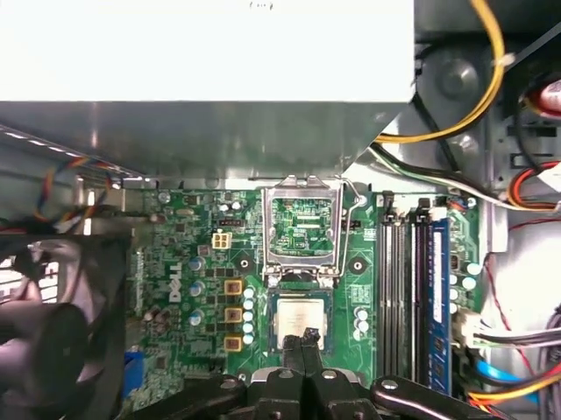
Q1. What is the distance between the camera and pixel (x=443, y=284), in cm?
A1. 20.0

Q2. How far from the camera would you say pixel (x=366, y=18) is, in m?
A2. 0.093

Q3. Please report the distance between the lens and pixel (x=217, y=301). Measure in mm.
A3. 231

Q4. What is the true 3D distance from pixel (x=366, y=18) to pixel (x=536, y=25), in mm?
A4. 199

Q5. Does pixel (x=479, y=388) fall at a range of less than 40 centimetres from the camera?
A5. Yes.

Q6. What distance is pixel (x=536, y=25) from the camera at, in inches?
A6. 8.6

